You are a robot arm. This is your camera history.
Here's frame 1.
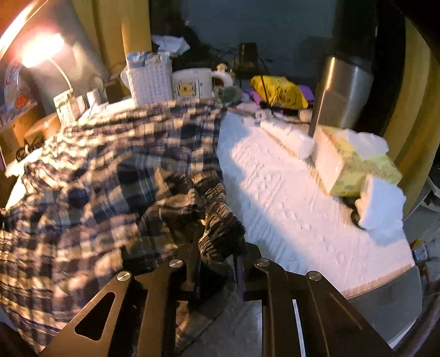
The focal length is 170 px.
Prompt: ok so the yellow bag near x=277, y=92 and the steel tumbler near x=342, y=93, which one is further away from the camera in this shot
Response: the yellow bag

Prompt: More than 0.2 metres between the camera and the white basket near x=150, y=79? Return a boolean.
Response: true

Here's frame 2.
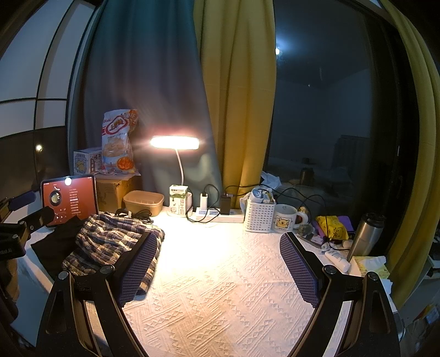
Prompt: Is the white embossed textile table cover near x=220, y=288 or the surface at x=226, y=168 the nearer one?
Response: the white embossed textile table cover near x=220, y=288

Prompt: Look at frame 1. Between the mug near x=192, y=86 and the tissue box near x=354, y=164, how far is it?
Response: 0.340 metres

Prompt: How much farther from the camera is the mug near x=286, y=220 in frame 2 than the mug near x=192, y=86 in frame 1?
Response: 0.231 metres

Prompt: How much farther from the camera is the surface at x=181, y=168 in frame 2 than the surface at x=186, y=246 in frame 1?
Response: 0.538 metres

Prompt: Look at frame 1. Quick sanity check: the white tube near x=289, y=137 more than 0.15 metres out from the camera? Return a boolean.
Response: true

